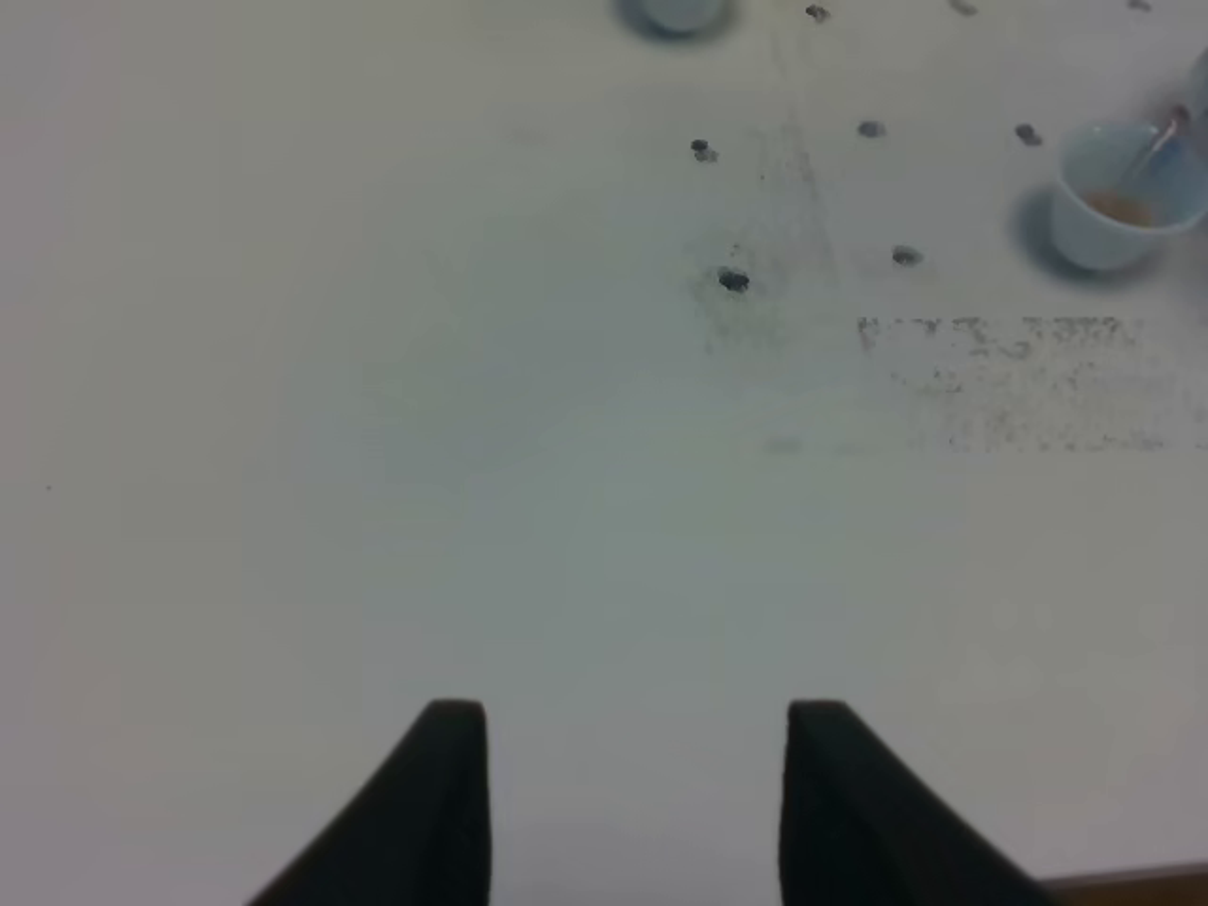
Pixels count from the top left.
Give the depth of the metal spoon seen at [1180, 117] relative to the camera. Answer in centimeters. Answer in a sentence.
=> I'd estimate 43.9 cm.
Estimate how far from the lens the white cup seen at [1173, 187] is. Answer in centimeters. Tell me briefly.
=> Roughly 39.3 cm from the viewpoint.
